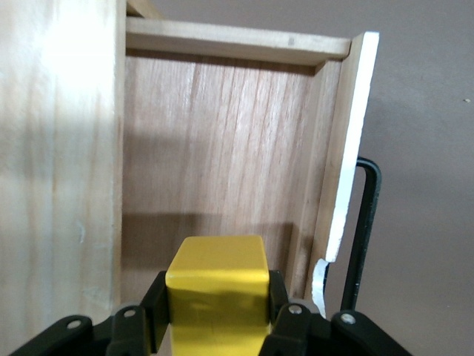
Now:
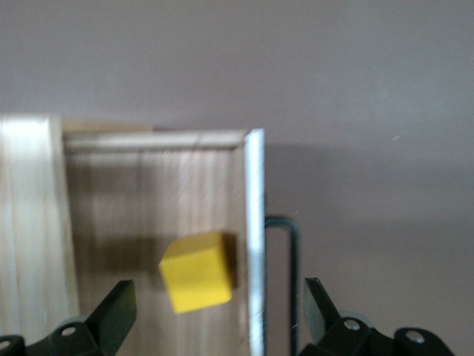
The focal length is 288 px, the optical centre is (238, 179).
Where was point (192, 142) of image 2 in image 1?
[283, 42]
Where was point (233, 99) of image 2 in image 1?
hidden
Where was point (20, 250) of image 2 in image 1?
[60, 148]
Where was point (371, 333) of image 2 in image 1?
on the gripper
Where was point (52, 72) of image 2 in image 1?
out of view
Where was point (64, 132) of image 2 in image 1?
[128, 4]
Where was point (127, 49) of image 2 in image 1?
out of view
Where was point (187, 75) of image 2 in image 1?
out of view
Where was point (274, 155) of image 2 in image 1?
hidden
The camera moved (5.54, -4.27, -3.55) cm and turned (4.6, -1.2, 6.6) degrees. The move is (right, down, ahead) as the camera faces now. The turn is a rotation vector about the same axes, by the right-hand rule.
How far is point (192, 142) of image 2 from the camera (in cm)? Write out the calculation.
In image 1: (283, 42)
Lens distortion: small
With the camera's turn undone = (283, 42) rotated by (-4.6, 1.2, -6.6) degrees = (273, 65)
Parallax in x = 273 − 192 = 81 px
Pixels from centre = 273 − 238 = 35 px
Depth = (focal length × move right − pixels from centre × move ahead) / parallax = (288 × 5.54 − 35 × (-3.55)) / 81 = (1595.52 − (-124.25)) / 81 = 1719.77 / 81 = 21.2 cm
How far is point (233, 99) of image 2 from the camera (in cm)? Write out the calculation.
In image 1: hidden, so can't triangulate
Estimated depth ≈ 38.0 cm
